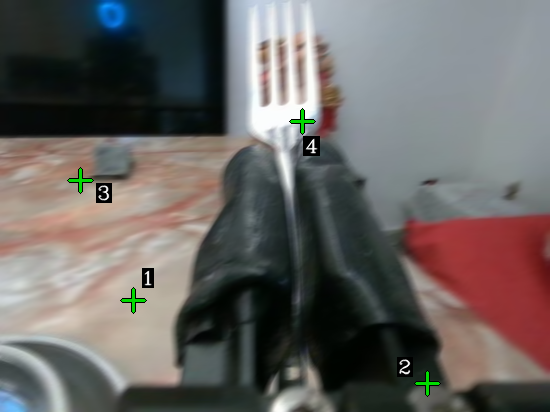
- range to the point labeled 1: 0.30 meters
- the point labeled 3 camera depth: 0.54 meters
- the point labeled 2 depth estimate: 0.06 meters
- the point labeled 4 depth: 0.11 meters
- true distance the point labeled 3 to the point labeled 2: 0.59 meters
